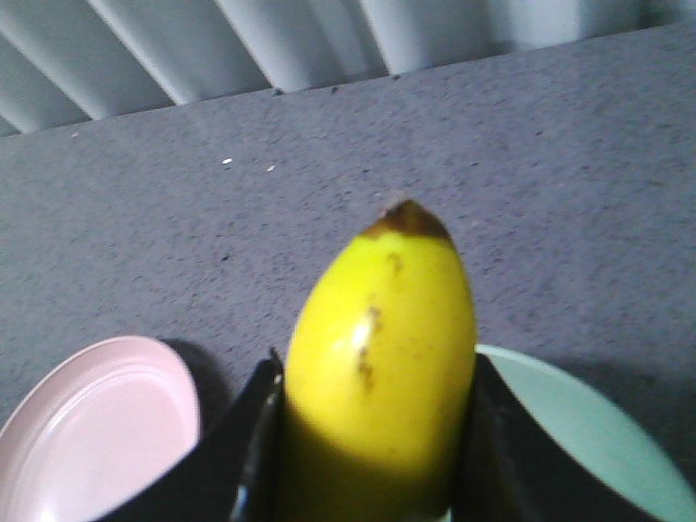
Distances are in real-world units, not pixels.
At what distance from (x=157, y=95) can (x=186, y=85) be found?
0.240ft

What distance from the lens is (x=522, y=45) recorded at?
463 mm

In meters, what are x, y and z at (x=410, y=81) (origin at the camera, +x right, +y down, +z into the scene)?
(0.053, -0.153, 0.484)

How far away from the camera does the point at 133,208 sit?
553 millimetres

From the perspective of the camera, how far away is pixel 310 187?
46.1 centimetres

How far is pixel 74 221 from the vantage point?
0.585m

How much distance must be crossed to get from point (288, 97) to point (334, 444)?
50.3 cm

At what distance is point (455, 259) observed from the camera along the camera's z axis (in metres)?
0.096

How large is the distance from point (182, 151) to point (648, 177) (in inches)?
17.39

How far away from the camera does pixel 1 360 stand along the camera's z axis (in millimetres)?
504

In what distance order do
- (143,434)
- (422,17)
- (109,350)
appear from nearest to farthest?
(143,434) → (109,350) → (422,17)

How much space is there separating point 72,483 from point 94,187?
0.335 m

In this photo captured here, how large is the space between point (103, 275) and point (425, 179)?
321 mm

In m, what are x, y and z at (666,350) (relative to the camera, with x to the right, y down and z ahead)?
(0.166, 0.053, 0.284)

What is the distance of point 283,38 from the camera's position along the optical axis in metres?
0.514

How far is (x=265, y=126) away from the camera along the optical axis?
53.6 cm

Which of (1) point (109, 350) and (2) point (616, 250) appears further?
(1) point (109, 350)

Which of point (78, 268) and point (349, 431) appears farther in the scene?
point (78, 268)

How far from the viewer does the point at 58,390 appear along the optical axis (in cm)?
42.7

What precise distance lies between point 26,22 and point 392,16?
0.408 meters

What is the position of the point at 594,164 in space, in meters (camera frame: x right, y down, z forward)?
(0.163, -0.057, 0.361)

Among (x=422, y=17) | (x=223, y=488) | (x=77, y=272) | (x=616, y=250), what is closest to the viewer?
(x=223, y=488)

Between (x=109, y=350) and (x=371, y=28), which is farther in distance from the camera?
(x=371, y=28)
